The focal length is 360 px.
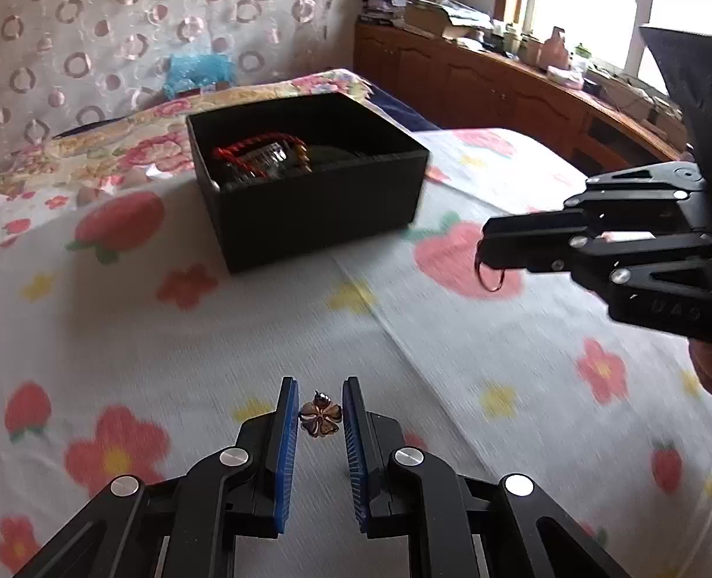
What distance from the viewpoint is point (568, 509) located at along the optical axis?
12.0 cm

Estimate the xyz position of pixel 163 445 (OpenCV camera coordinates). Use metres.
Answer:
(-0.080, 0.066, 0.124)

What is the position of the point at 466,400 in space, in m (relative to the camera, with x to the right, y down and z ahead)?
(0.052, 0.051, 0.157)

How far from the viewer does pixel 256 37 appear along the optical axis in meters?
1.572

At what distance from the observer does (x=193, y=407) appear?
0.139 meters

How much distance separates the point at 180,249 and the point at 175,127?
1023 mm

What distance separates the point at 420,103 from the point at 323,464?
74.71 inches

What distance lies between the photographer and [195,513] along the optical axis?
5.6cm

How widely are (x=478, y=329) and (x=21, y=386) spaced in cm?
25.4

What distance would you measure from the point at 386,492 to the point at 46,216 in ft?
3.057

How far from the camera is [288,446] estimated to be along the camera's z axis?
84 mm

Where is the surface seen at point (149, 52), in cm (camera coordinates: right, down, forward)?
(-103.1, -125.4, 133.0)

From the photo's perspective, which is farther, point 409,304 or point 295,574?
point 409,304

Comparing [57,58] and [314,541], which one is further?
[57,58]

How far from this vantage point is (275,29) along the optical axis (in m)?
1.578

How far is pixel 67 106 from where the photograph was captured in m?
1.222

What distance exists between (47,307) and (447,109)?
5.798 ft

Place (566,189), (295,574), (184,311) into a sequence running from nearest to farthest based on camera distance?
(295,574)
(184,311)
(566,189)

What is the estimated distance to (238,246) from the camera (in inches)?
7.08

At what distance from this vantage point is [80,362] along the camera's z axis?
0.466 feet

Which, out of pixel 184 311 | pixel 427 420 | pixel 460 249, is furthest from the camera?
pixel 460 249

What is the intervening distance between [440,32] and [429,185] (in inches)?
63.61

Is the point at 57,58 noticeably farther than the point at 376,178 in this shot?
Yes
